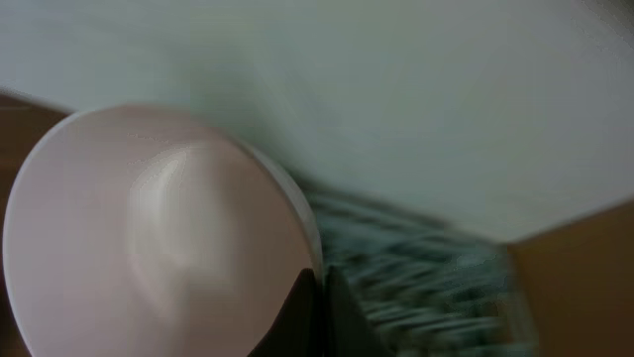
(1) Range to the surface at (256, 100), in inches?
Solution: 14.1 inches
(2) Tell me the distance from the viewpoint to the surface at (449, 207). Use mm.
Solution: 534 millimetres
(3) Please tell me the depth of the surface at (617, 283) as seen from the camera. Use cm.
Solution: 48.0 centimetres
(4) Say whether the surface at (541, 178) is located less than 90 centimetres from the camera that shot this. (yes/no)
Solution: yes
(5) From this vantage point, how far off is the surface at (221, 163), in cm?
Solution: 15.0 centimetres
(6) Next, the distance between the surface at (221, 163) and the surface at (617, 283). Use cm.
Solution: 62.1 centimetres
